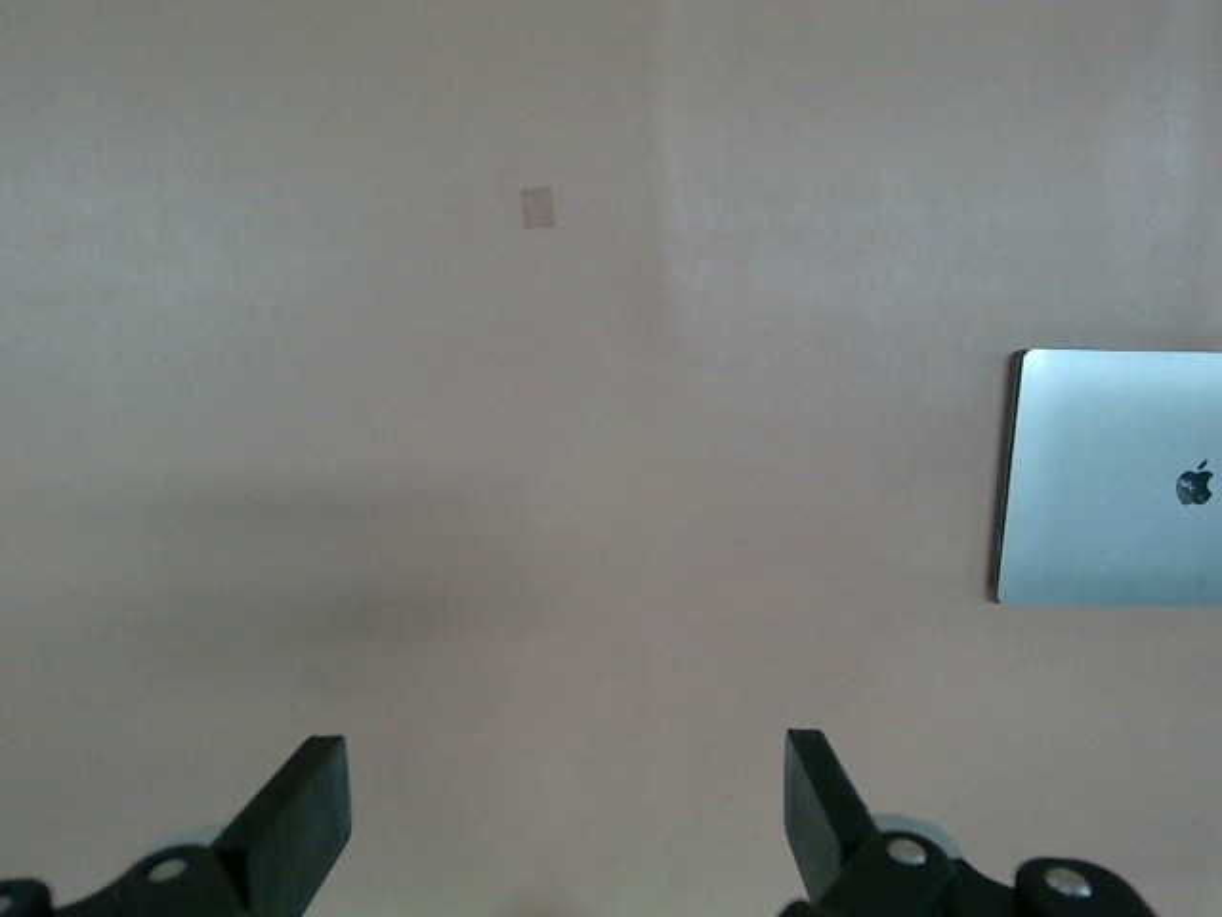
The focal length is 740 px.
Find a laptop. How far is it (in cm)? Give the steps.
Pixel: (1110, 520)
Edge pixels: (1107, 352), (1107, 604)
Size in pixels = 604 - 352 = 252 px
True size ≈ 20.9 cm
Depth = focal length · true size / size in pixels = 740 · 20.9 / 252 = 61.4 cm
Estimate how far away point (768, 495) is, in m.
0.60
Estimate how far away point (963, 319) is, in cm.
57.9
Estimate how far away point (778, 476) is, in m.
0.59
